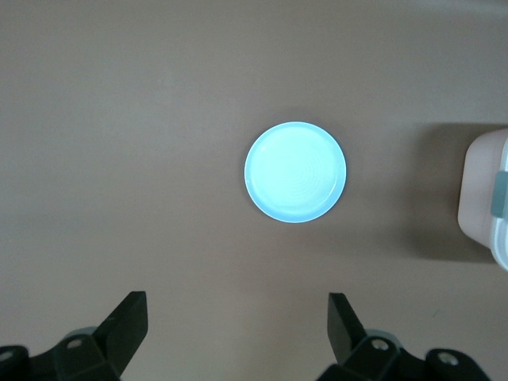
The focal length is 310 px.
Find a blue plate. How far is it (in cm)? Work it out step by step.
Location: (295, 163)
Opposite edges: (244, 172), (345, 172)
Span in the image = 345 − 244 = 101 px
Real span ≈ 18.5 cm
Distance = focal length × real span ÷ span in the image = 310 × 18.5 ÷ 101 = 56.8 cm
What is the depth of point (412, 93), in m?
0.552
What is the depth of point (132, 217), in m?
0.618
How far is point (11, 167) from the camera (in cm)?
62.1
